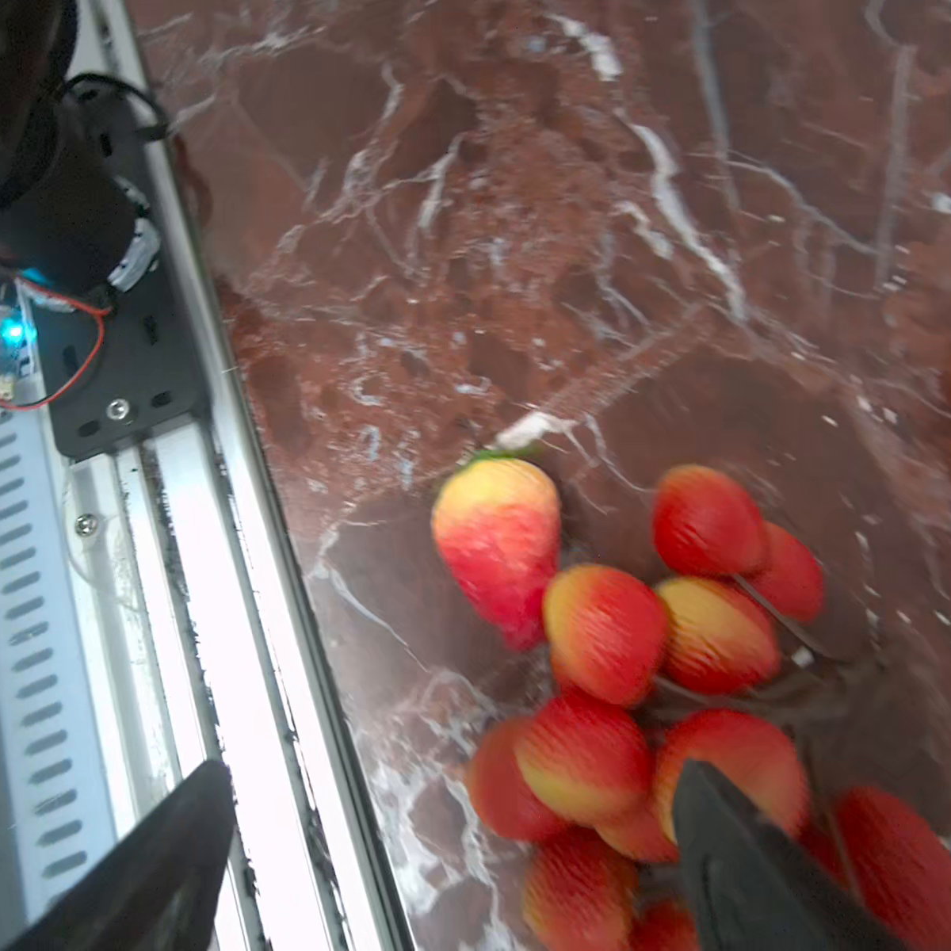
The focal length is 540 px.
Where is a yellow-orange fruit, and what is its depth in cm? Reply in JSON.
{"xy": [602, 612], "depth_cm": 16.0}
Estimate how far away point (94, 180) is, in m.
0.230
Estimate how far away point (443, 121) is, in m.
0.289
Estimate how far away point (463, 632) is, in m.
0.226
